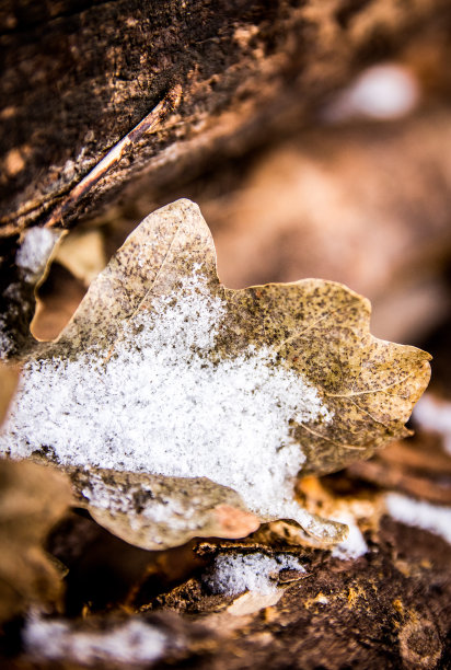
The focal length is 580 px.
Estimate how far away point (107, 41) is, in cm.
8.6
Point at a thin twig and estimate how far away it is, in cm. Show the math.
Position in the image: (116, 154)
Edges: (45, 226), (181, 87)
Size in the image = √((181 - 45)² + (226 - 87)²) = 194 px
Actual size ≈ 2.9 cm
Distance = focal length × actual size / size in the image = 580 × 2.9 / 194 = 8.7 cm
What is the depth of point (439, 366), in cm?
12.5
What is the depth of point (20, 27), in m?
0.085
